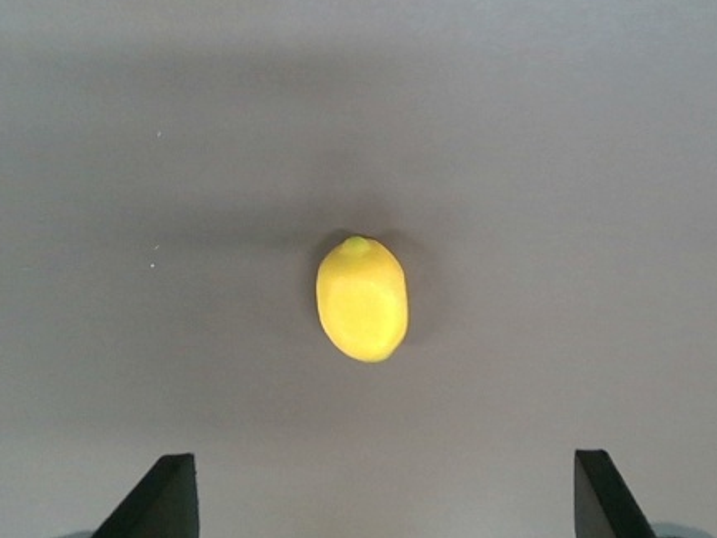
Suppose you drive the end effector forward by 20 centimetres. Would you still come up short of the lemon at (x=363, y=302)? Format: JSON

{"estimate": true}

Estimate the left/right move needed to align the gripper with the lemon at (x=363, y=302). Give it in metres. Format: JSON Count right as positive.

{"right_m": -0.029}

